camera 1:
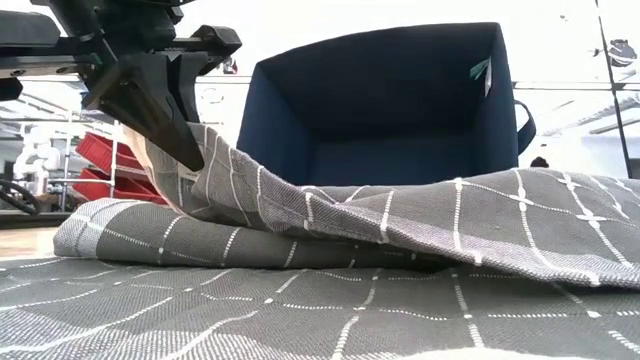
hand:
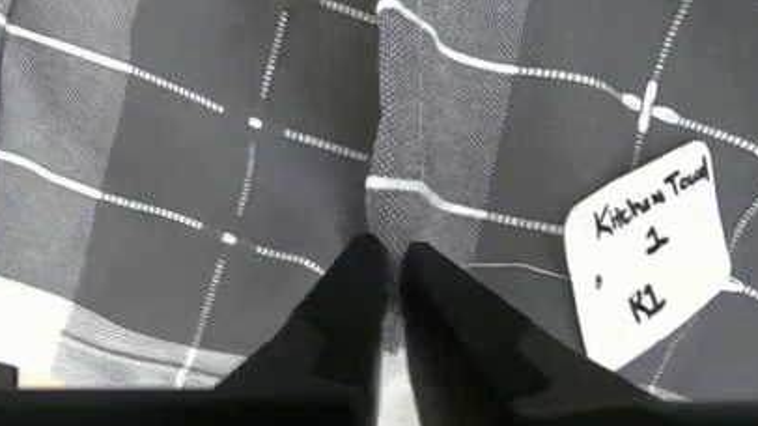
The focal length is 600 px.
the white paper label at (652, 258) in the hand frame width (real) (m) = 0.04
